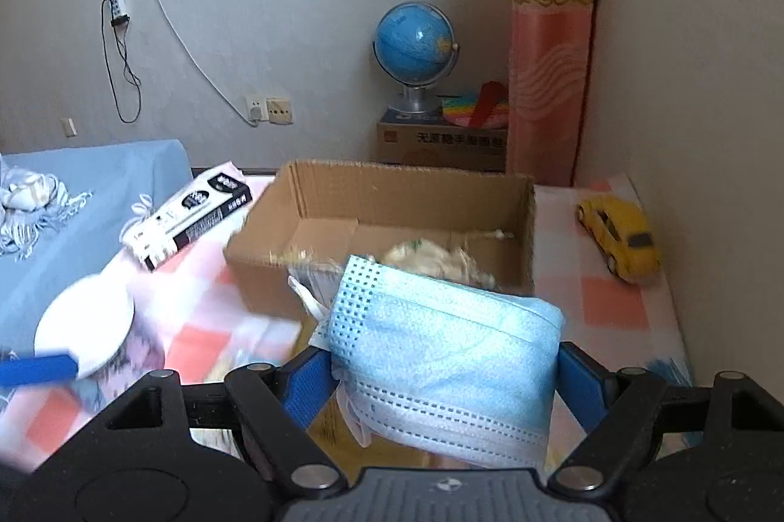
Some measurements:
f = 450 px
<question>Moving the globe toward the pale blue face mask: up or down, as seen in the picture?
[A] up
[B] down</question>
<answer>[B]</answer>
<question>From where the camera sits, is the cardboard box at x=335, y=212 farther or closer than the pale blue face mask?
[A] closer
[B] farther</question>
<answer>[B]</answer>
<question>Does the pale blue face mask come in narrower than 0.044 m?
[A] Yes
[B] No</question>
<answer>[B]</answer>
